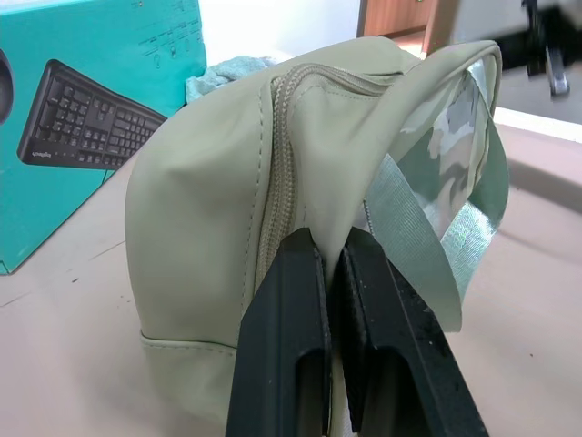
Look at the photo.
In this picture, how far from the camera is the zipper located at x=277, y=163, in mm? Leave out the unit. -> 102
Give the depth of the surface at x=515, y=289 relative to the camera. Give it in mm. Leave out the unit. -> 254
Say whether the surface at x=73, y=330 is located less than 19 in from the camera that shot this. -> yep
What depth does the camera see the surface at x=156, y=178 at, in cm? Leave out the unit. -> 10.6
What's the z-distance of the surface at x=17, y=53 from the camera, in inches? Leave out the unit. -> 9.9
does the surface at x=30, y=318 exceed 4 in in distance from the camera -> yep
